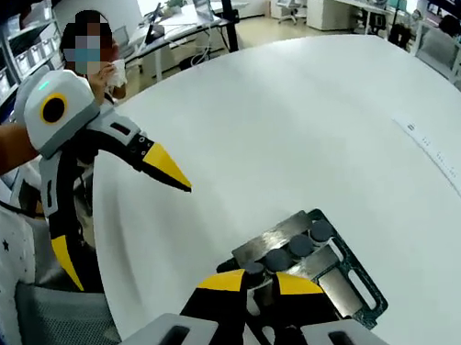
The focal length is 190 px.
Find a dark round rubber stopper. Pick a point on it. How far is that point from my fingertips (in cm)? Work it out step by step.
Where the fingertips would meet: at (262, 267), depth ≈ 12.5 cm
Dark round rubber stopper: at (300, 248), depth ≈ 14.4 cm
Forward = object depth - fingertip depth = 14.4 - 12.5 = 1.9 cm
Right of the fingertips ≈ 3.1 cm
Down from the fingertips ≈ -0.7 cm
Distance = √(forward² + right² + down²) = √(1.9² + 3.1² + (-0.7)²) = 3.7 cm
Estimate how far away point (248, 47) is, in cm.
222.8
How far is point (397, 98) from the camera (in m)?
0.34
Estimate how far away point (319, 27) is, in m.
2.59
